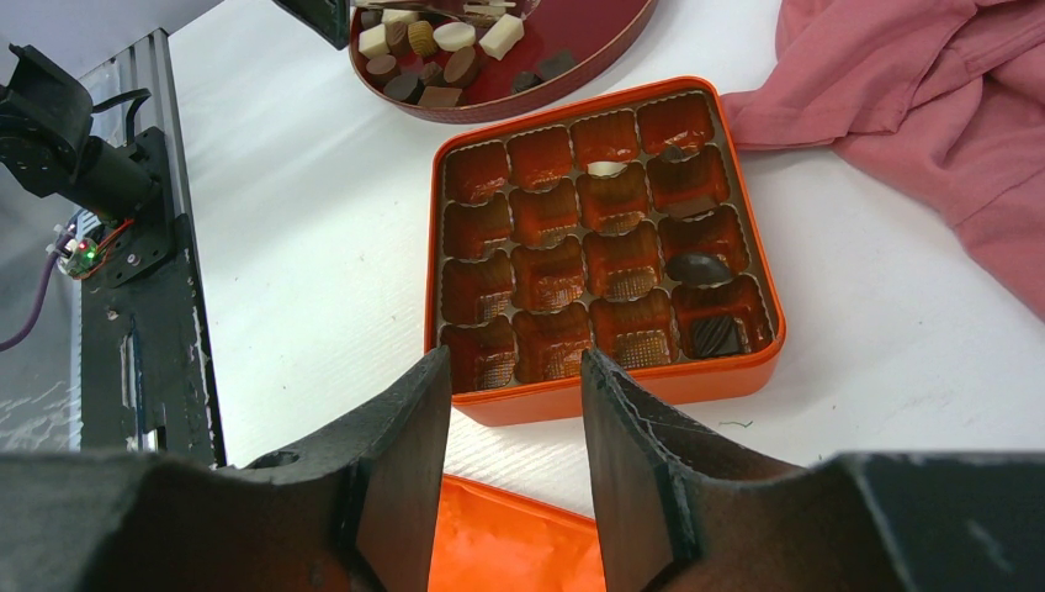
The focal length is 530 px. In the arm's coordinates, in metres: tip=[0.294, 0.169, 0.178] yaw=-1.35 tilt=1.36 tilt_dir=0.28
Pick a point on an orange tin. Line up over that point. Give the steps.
Orange tin: pixel (556, 239)
Spot straight below the gripper: (601, 461)
Offset right in the image ≈ -0.016 m
Offset up in the image ≈ 0.137 m
Image right, in the arm's axes = (cos(yaw), sin(yaw)) = (cos(-1.35), sin(-1.35)) = (0.219, -0.976)
Image up, in the arm's axes = (-sin(yaw), cos(yaw)) = (0.976, 0.219)
Move = offset right * image right + offset up * image up = -0.016 * (0.219, -0.976) + 0.137 * (0.976, 0.219) = (0.130, 0.046) m
New position = tip + move = (0.294, 0.169) + (0.130, 0.046) = (0.424, 0.215) m
Distance to move = sqrt(0.130^2 + 0.046^2) = 0.138 m
Lined up to begin with (within 0.02 m)? 0.138 >= 0.02, so no
